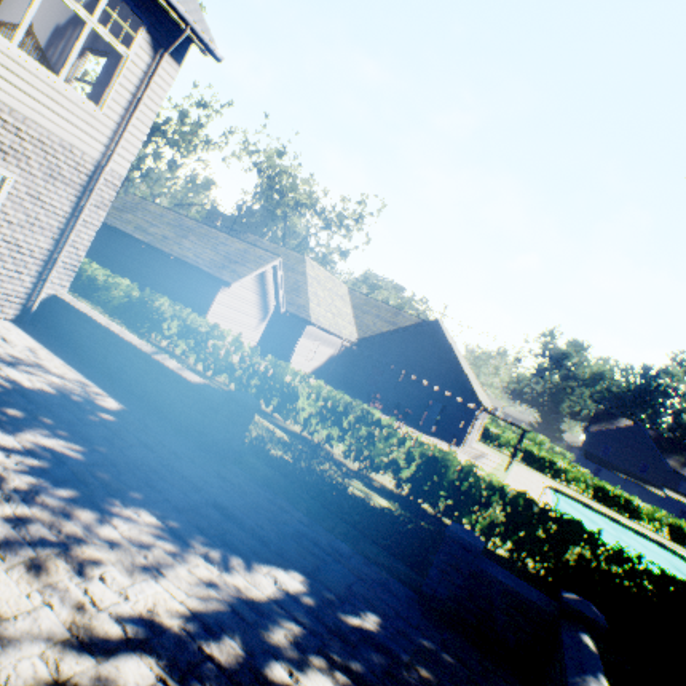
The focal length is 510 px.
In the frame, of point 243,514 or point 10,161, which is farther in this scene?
point 10,161

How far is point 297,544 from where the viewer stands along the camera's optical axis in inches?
258

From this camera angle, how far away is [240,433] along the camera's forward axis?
8128mm

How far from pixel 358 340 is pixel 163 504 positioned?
3557cm

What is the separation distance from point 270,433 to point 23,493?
8.85m

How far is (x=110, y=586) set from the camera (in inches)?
160

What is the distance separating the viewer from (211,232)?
85.7 feet

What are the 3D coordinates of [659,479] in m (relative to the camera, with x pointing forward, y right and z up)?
(82.37, 45.01, -18.86)

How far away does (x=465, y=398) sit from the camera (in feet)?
126

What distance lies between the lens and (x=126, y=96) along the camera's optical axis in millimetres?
9130

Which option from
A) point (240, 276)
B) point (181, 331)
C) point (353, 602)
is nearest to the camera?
point (353, 602)

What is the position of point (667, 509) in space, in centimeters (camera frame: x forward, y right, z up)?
(7731, 4293, -2159)

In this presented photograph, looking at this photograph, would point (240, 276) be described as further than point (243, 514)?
Yes

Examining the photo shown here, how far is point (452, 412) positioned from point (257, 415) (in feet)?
81.0

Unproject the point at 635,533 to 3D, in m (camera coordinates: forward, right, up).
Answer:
(43.94, 21.97, -14.11)

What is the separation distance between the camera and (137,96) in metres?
9.35

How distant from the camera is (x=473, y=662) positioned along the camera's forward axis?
6098 mm

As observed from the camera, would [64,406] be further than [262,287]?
No

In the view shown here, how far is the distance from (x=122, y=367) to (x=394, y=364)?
32.4 meters

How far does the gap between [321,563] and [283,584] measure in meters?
1.00

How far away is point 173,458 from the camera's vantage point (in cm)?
705

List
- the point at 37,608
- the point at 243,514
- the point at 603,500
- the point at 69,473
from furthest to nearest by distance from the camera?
the point at 603,500 → the point at 243,514 → the point at 69,473 → the point at 37,608

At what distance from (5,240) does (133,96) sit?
3.70m
